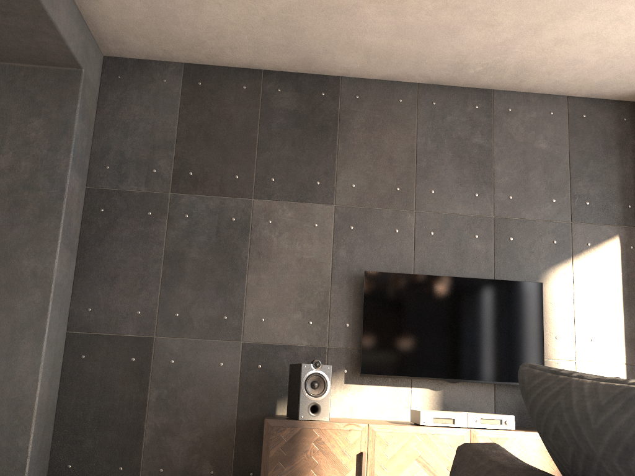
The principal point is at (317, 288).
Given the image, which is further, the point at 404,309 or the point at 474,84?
the point at 474,84

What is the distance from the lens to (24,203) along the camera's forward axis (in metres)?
3.49

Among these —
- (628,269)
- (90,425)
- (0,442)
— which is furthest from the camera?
(628,269)

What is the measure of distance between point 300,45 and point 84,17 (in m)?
1.43

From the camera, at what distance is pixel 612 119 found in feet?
13.8

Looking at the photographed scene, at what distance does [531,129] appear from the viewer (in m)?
4.15

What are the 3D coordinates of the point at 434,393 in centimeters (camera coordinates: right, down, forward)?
(80, 72, 375)

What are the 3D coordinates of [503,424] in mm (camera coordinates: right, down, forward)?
(1109, 816, 3269)

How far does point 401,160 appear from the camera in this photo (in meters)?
4.03

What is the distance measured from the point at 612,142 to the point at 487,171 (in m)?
1.03

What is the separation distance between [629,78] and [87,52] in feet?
12.5

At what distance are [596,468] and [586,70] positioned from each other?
4184 mm

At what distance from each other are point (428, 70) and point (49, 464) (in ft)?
12.3

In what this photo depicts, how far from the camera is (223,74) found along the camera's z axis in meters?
4.06

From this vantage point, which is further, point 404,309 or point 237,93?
point 237,93

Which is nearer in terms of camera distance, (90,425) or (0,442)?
(0,442)

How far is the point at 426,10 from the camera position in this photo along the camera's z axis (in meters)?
3.37

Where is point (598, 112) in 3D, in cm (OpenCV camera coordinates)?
(216, -135, 421)

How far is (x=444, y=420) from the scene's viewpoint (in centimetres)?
325

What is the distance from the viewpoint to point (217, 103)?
401 cm

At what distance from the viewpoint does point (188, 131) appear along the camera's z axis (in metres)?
3.96

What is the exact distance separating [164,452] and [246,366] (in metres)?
0.76

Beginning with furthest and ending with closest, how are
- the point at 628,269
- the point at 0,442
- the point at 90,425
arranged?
the point at 628,269 > the point at 90,425 > the point at 0,442
